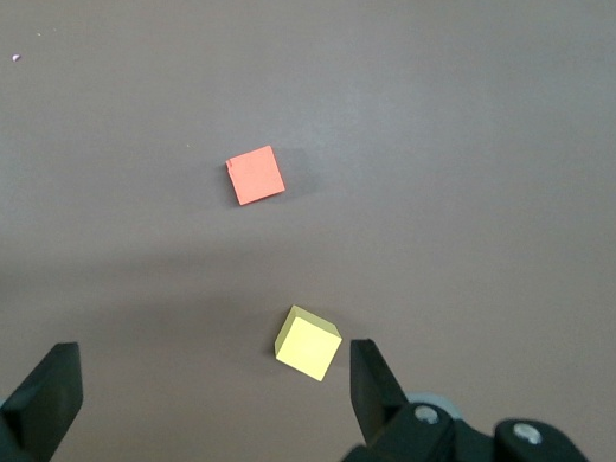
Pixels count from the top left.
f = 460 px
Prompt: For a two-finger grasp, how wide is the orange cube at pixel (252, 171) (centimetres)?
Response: Approximately 5.8 cm.

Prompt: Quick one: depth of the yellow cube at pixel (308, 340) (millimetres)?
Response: I'd say 566 mm.

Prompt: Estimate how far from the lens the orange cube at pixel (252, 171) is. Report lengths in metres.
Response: 0.566 m from the camera.

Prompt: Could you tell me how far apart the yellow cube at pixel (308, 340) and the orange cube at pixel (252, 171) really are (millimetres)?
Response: Estimated: 221 mm.

